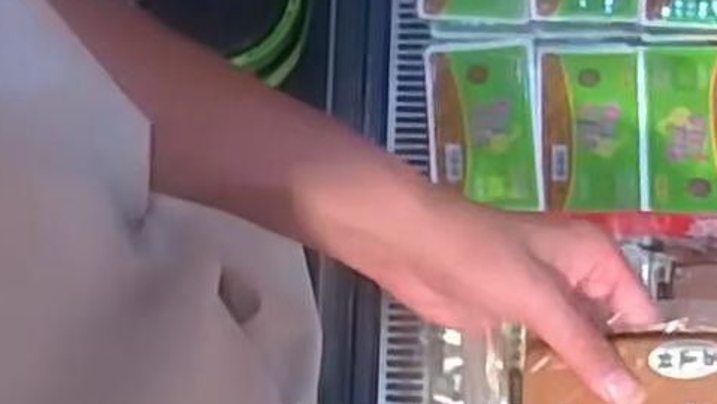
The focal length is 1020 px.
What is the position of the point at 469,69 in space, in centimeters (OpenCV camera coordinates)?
(9.0, -10.5, 81.3)

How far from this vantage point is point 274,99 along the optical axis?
1.514 ft

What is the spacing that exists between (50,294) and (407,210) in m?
0.18

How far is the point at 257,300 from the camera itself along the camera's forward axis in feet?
1.66

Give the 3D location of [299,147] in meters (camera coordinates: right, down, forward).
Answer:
(-0.025, -0.024, 0.457)

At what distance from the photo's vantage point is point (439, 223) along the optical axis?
1.485ft

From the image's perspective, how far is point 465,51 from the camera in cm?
82.0

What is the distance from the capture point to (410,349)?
80.4cm

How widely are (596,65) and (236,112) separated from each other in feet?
1.43

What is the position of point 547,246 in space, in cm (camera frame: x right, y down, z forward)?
(8.7, 2.0, 45.7)

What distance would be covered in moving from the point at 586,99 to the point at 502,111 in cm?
6.9

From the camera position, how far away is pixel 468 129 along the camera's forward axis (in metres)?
0.82

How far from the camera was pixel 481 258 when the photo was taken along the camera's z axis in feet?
1.47

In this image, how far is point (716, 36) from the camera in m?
0.80

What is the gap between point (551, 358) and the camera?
1.512ft
